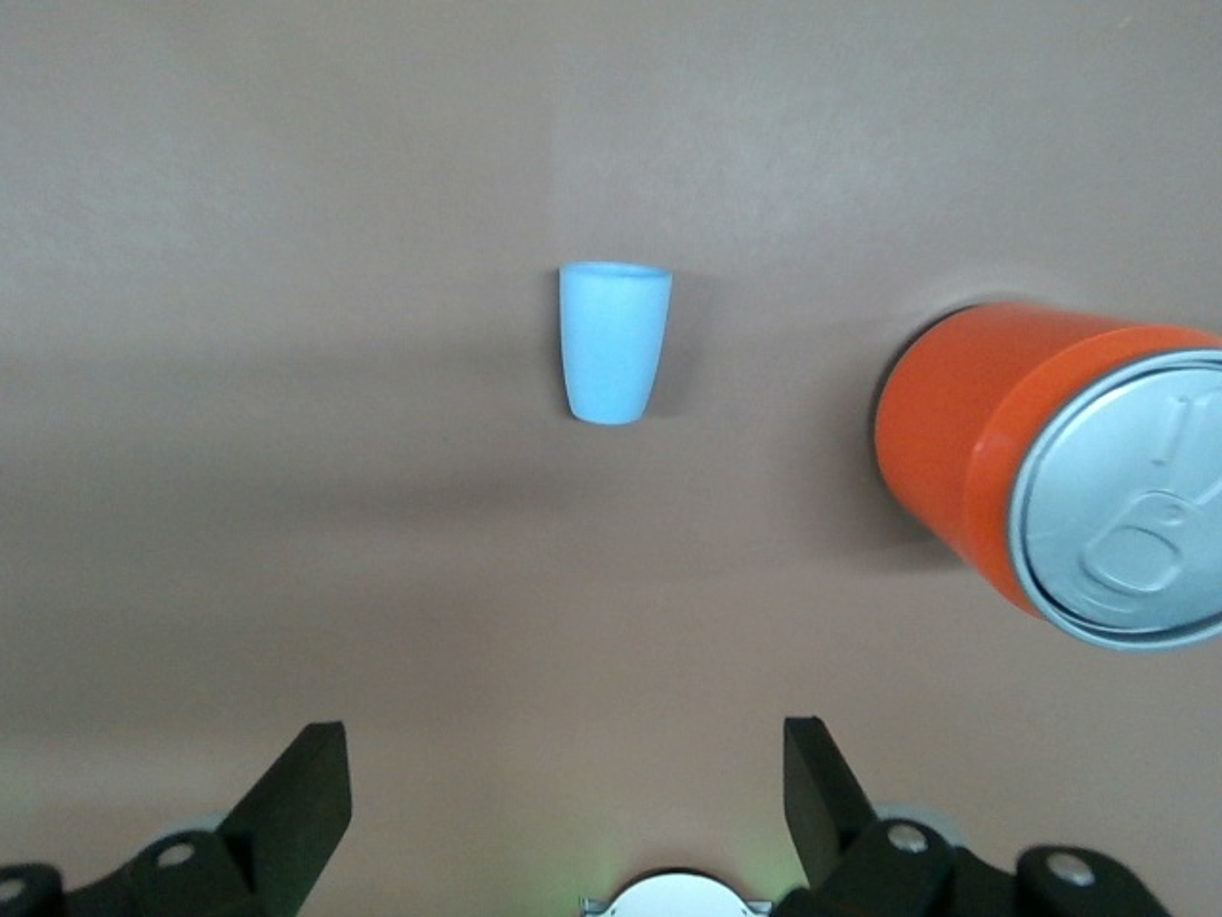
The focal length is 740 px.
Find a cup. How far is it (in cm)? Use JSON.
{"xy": [613, 304], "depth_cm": 49.3}
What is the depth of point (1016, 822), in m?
0.682
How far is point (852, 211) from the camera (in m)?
0.532
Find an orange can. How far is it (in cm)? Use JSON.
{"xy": [1051, 438], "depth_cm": 38.0}
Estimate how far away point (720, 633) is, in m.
0.635
